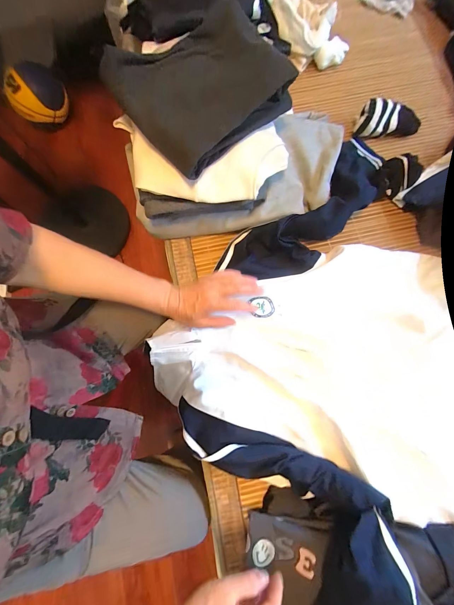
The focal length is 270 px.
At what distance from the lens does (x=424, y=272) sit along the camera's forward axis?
525 mm

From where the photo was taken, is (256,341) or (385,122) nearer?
(256,341)

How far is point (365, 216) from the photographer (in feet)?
1.868

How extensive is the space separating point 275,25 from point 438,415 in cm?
84.8

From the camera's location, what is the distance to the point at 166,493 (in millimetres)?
442

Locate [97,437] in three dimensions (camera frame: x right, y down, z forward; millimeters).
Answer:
(-195, 203, 400)

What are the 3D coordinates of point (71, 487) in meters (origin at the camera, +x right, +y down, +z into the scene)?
(-0.197, 0.234, 0.336)

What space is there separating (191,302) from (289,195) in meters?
0.280

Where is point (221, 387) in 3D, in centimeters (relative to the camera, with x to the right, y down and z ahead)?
(-1.0, 15.3, 47.8)

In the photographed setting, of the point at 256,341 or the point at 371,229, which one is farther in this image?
the point at 371,229

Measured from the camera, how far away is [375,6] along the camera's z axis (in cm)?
67.8

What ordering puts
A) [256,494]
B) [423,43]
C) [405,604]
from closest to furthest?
[405,604], [256,494], [423,43]

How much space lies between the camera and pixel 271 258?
521mm

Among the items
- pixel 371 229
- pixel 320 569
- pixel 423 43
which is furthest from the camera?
pixel 423 43

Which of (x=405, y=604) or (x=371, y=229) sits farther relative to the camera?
(x=371, y=229)

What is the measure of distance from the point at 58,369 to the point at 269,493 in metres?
0.396

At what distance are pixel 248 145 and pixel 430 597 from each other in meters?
0.711

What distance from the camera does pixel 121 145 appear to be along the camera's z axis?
117.8cm

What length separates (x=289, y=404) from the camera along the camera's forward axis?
1.528 feet

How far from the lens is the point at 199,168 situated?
1.339ft

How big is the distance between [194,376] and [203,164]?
0.358 m

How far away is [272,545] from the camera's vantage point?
414 millimetres

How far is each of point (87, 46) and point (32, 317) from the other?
38.94 inches
